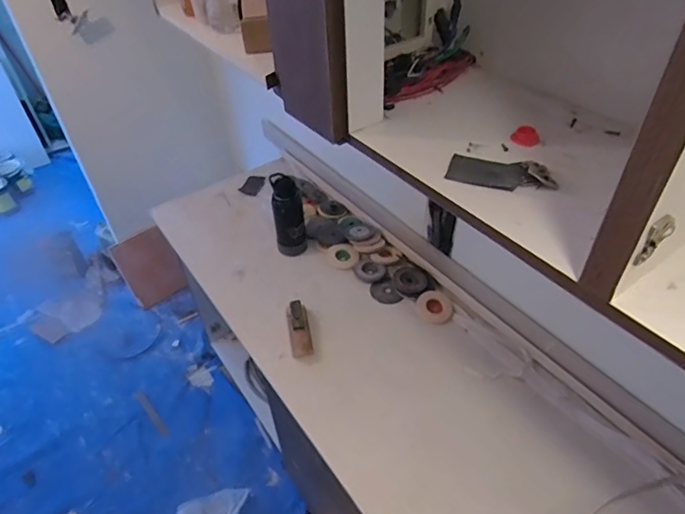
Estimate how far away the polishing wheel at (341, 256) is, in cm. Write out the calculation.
Edges: (326, 256), (359, 256)
Physical span ≈ 10.2 cm
Apparent span = 359 - 326 = 33 px
Focal length ≈ 490 px
Depth = focal length · physical span / apparent span = 490 · 10.2 / 33 = 151.5 cm
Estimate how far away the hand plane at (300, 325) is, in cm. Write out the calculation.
Edges: (295, 299), (303, 357)
Physical span ≈ 15.1 cm
Apparent span = √((303 - 295)² + (357 - 299)²) = 59 px
Depth = focal length · physical span / apparent span = 490 · 15.1 / 59 = 125.4 cm
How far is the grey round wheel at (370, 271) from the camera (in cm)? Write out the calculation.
Edges: (355, 265), (383, 278)
Physical span ≈ 8.8 cm
Apparent span = √((383 - 355)² + (278 - 265)²) = 31 px
Depth = focal length · physical span / apparent span = 490 · 8.8 / 31 = 139.1 cm
